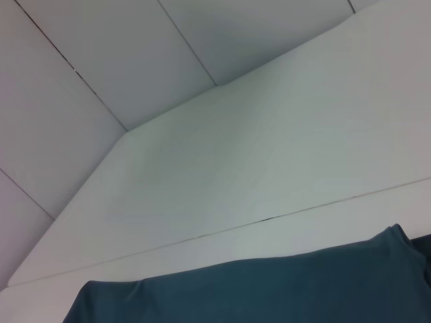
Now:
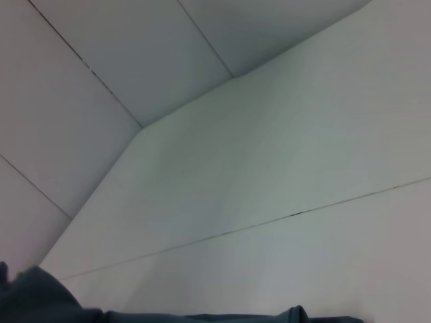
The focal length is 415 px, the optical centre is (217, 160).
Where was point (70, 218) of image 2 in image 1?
[52, 218]
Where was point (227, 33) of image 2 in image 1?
[211, 43]
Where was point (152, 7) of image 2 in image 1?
[139, 15]
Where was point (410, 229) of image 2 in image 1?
[364, 235]
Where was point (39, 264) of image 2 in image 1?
[21, 263]
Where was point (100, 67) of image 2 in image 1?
[87, 70]
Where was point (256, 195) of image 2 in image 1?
[232, 201]
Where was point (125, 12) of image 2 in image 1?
[112, 19]
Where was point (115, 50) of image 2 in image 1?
[101, 55]
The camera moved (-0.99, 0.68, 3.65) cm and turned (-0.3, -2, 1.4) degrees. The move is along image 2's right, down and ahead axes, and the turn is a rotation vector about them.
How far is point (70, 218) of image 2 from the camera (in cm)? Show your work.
In image 1: (52, 218)
Lens distortion: small
Without the rotation = (52, 218) rotated by (0.3, 2, -1.4) degrees = (70, 219)
Shift in y = 219 − 218 = 1 px, too small to triangulate
Depth ≈ 108.1 cm
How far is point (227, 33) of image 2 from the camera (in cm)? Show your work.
In image 1: (211, 43)
Lens distortion: small
Without the rotation = (211, 43) rotated by (0.3, 2, -1.4) degrees = (223, 41)
Shift in y = 41 − 33 = 8 px, too small to triangulate
Depth ≈ 100.9 cm
